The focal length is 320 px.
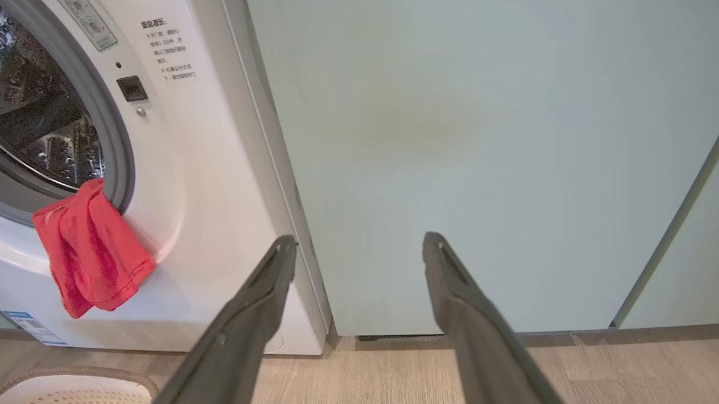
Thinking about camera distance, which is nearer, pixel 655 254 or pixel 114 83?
pixel 114 83

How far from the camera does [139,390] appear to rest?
15.91 inches

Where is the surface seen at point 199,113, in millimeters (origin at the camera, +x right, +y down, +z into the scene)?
(-143, -79, 274)

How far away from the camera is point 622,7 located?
220 millimetres

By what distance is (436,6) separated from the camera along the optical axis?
0.736 ft

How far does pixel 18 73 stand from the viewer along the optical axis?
47.5 centimetres

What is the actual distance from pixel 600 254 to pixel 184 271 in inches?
20.70

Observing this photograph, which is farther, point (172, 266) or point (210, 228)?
point (172, 266)

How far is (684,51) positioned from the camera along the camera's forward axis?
23.5 cm

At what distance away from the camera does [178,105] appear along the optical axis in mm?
270

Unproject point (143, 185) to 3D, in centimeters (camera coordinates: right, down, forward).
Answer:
(-25.0, -1.8, 35.3)

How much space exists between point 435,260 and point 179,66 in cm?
26.8

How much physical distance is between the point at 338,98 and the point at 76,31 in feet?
0.779

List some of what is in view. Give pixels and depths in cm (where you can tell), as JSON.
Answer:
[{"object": "red garment", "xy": [92, 247], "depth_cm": 38.1}, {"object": "pale teal cabinets", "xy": [458, 122], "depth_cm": 27.7}, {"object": "grey ring", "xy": [117, 147]}, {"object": "washing machine", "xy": [204, 174], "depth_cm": 31.5}]

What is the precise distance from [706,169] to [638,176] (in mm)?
70

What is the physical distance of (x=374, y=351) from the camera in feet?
1.826

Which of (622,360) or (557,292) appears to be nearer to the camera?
(557,292)

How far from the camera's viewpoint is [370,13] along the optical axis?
0.747 ft
